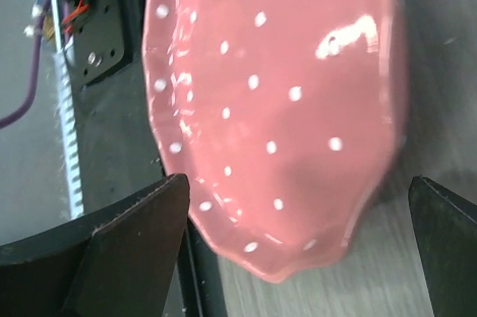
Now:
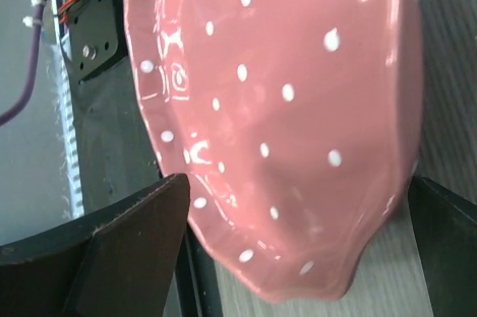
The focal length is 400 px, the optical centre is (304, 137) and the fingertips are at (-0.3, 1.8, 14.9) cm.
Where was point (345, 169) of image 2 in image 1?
[344, 156]
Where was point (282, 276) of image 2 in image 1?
[285, 259]
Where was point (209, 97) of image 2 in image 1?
[219, 107]
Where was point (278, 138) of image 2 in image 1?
[284, 135]
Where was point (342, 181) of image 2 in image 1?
[342, 166]
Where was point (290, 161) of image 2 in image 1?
[295, 153]
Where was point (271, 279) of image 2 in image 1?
[275, 264]
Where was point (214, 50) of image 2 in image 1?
[226, 67]
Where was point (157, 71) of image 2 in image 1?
[169, 87]
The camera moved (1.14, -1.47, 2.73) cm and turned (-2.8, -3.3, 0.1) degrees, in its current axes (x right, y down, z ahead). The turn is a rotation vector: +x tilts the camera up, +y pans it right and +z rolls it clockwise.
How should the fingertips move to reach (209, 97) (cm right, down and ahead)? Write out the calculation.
Same point in image 1: (219, 107)
Lens distortion: small
With the camera's turn undone = (219, 107) rotated by (2.8, 3.3, -0.1) degrees = (242, 88)
Disparity in x = 242 - 209 = 33 px
Pixels from centre = 242 - 304 = -62 px
Depth = (focal length * move right - pixels from centre * move ahead) / disparity = (400 * 1.14 - (-62) * 2.73) / 33 = (456 - (-169.26)) / 33 = 625.26 / 33 = 18.9 cm
Right of the camera = (x - centre x) * depth / focal length = (209 - 304) * 18.9 / 400 = -4.5 cm
Down from the camera = (y - centre y) * depth / focal length = (97 - 137) * 18.9 / 400 = -1.9 cm
Offset = (right, down, depth) - fingertips = (-4.5, -1.9, 18.9) - (-0.3, 1.8, 14.9) = (-4.2, -3.7, 4.0) cm
Between the fingers? no
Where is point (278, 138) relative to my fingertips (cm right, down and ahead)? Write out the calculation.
Same point in image 1: (284, 135)
Lens distortion: small
With the camera's turn undone = (284, 135) rotated by (2.8, 3.3, -0.1) degrees = (307, 115)
Disparity in x = 307 - 278 = 29 px
Pixels from centre = 307 - 304 = 3 px
Depth = (focal length * move right - pixels from centre * move ahead) / disparity = (400 * 1.14 - 3 * 2.73) / 29 = (456 - 8.19) / 29 = 447.81 / 29 = 15.4 cm
Right of the camera = (x - centre x) * depth / focal length = (278 - 304) * 15.4 / 400 = -1.0 cm
Down from the camera = (y - centre y) * depth / focal length = (138 - 137) * 15.4 / 400 = 0.0 cm
Offset = (right, down, depth) - fingertips = (-1.0, 0.0, 15.4) - (-0.3, 1.8, 14.9) = (-0.7, -1.8, 0.5) cm
Between the fingers? no
